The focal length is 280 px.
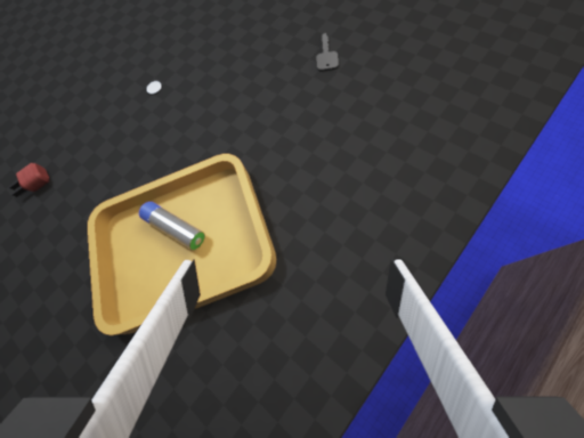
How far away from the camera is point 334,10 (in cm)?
36.6

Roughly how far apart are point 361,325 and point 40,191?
403 millimetres

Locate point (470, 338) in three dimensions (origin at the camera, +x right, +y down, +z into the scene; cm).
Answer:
(55.3, 36.9, 86.4)

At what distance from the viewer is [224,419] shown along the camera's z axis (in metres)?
0.227

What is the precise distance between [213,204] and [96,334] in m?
0.168

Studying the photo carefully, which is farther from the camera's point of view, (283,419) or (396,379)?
(396,379)

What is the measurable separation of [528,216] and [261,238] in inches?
47.75

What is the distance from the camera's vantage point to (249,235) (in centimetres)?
27.5

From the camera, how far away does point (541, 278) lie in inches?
28.34

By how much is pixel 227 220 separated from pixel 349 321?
0.494ft

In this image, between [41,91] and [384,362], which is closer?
[384,362]

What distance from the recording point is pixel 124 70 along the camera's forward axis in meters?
0.394

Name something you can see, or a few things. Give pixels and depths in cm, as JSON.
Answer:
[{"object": "tray", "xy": [154, 258], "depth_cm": 28.3}, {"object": "key", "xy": [326, 57], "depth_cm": 33.6}, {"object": "coin", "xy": [154, 88], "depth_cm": 36.9}, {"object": "battery", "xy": [172, 226], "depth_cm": 26.8}, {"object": "plug", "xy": [30, 179], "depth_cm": 32.8}]

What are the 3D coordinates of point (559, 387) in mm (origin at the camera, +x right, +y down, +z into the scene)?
(445, 280, 463)

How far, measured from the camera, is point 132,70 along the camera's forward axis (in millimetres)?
391

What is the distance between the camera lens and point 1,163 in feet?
1.215

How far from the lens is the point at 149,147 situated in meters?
0.338

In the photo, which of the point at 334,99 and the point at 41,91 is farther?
the point at 41,91
